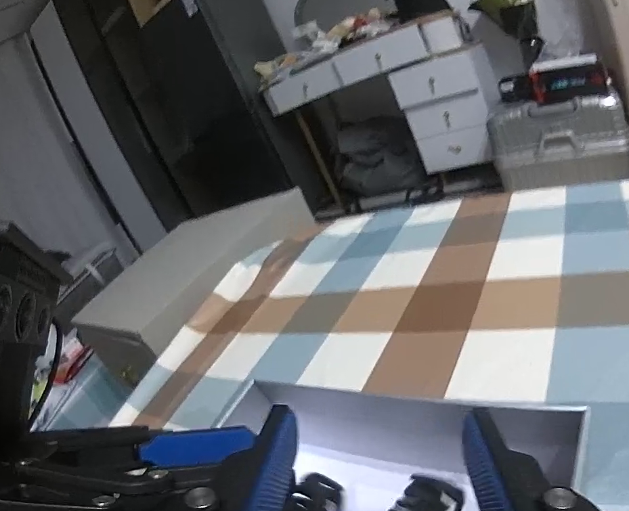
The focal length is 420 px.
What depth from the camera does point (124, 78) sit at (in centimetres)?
234.0

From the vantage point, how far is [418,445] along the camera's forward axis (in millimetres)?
186

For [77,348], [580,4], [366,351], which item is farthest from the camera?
[580,4]

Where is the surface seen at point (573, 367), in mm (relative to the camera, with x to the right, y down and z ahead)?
(153, 65, 208)

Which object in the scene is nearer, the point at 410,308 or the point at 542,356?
the point at 542,356

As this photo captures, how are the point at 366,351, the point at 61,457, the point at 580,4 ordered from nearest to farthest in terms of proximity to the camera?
the point at 61,457 < the point at 366,351 < the point at 580,4

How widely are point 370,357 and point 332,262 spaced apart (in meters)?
0.200

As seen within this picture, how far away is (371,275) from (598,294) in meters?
0.229

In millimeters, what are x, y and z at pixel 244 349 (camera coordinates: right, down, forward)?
(-72, 93, 412)

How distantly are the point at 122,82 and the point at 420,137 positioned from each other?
1964 mm

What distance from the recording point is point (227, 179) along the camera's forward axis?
2.326m

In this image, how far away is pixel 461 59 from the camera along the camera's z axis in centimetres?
140.0

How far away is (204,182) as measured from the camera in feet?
8.040

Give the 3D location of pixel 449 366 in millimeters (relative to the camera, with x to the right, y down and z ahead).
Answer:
(90, 74, 263)

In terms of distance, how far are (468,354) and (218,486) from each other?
224 millimetres

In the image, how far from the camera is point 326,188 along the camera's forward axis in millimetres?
2260

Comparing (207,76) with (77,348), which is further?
(207,76)

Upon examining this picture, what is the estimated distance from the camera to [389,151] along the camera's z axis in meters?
1.943

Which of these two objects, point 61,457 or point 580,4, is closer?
point 61,457

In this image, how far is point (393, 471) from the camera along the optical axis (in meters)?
0.208

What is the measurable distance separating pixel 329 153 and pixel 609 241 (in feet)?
6.510

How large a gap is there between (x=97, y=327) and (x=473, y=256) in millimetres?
581

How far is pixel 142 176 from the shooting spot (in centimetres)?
279.4
